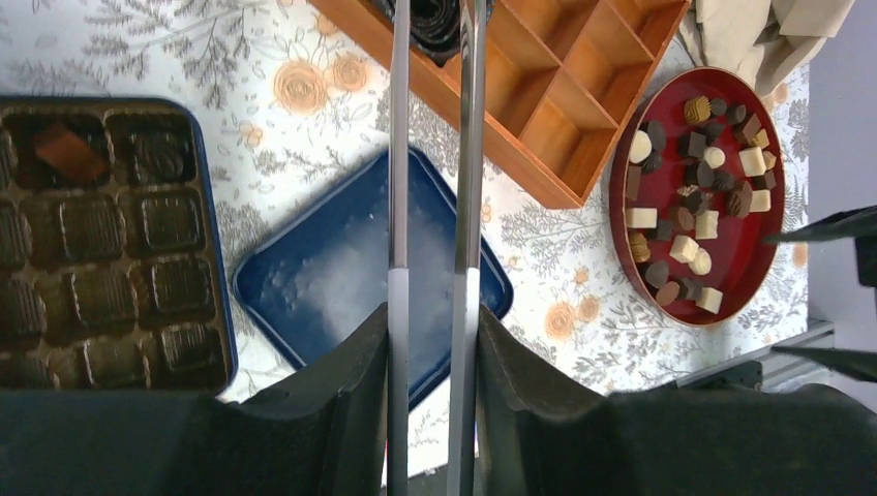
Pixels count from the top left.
Prompt: so is the blue lid located at x=308, y=283 more than 4 in from the fingertips in a straight line or what?
A: Yes
B: No
Response: A

Prompt: Which direction on screen, down or up, brings the wooden box located at x=562, y=64 to the blue lid located at x=308, y=283?
A: down
B: up
Response: A

Prompt: If the robot picked up the blue lid located at x=308, y=283, which horizontal direction would it need to carry it to reach the wooden box located at x=562, y=64?
A: left
B: right
Response: B

